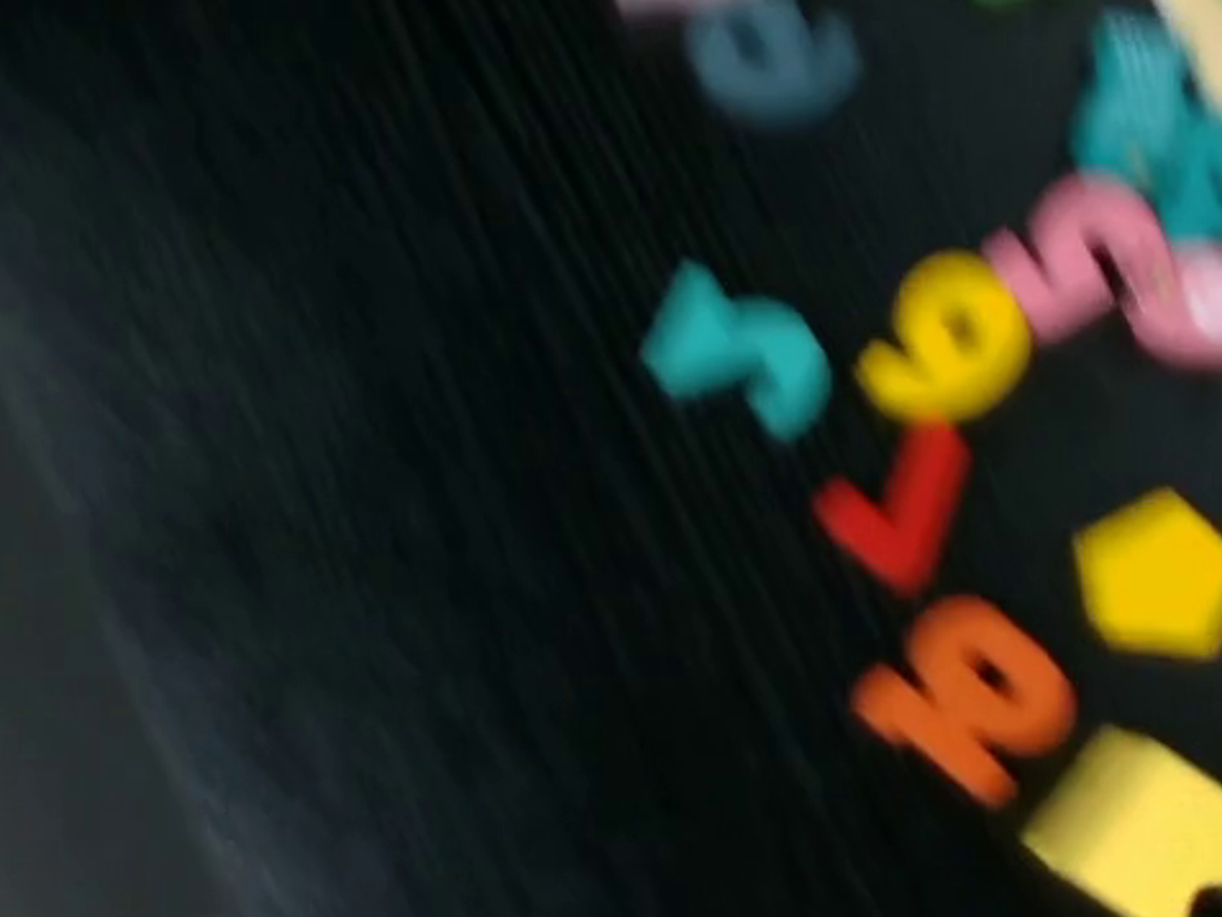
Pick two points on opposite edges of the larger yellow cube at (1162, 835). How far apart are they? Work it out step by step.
Real size: about 3.8 cm
Opposite edges: (1112, 910), (1204, 775)
Size in the image = sqrt((1204 - 1112)^2 + (910 - 775)^2) = 163 px
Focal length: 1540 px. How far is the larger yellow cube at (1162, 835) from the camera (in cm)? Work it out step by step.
Depth = focal length * real size / size in the image = 1540 * 3.8 / 163 = 35.9 cm
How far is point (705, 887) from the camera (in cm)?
36.2
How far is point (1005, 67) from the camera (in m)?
0.383
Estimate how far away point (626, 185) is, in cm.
37.2
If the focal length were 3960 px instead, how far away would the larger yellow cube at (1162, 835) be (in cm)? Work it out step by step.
Depth = focal length * real size / size in the image = 3960 * 3.8 / 163 = 92.3 cm
